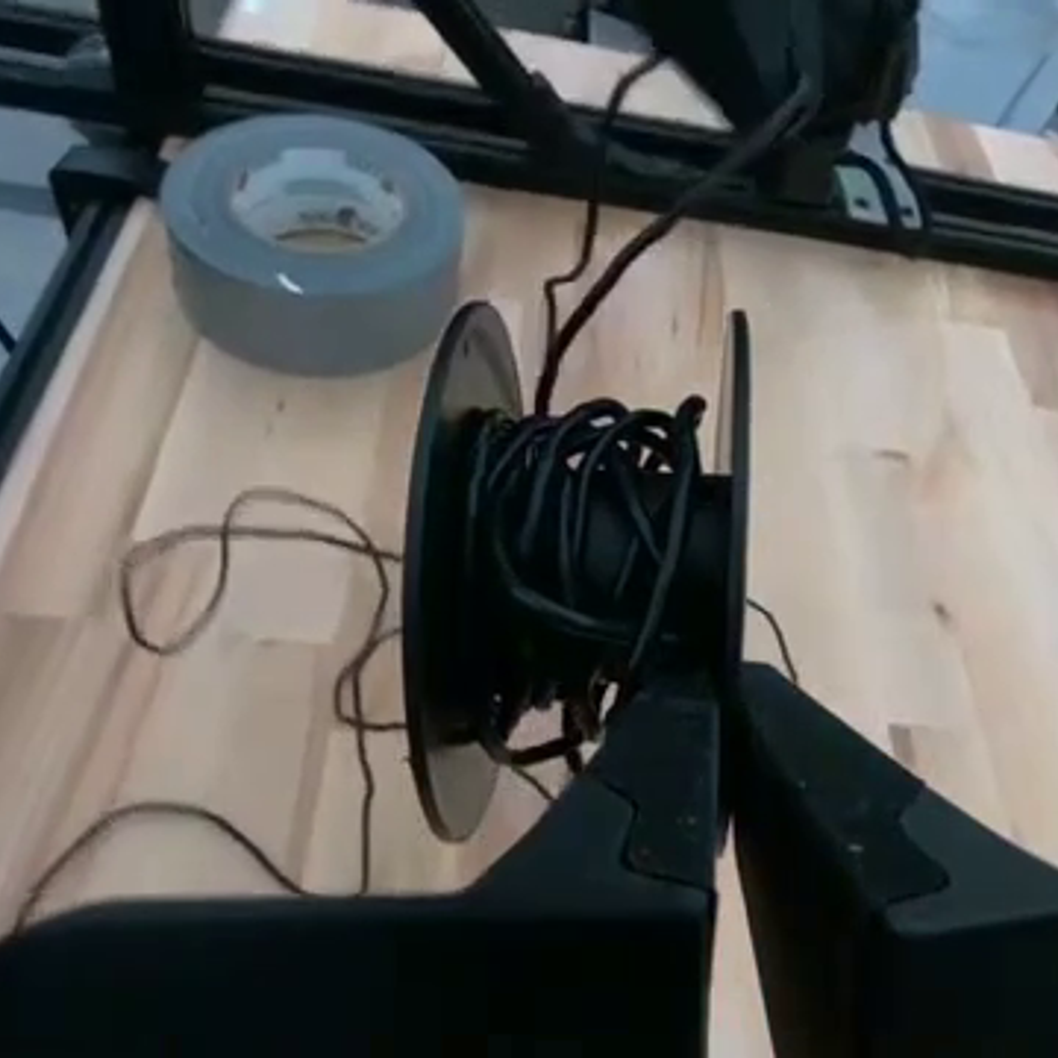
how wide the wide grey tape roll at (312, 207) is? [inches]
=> Looks like 4.9 in.
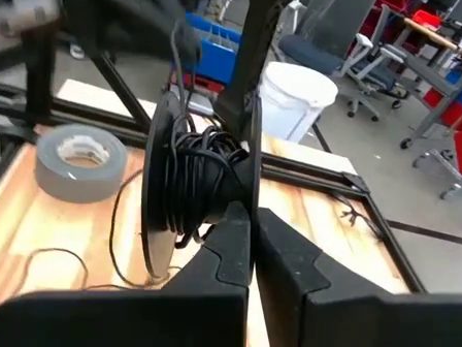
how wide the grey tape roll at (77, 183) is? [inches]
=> Looks like 4.9 in.
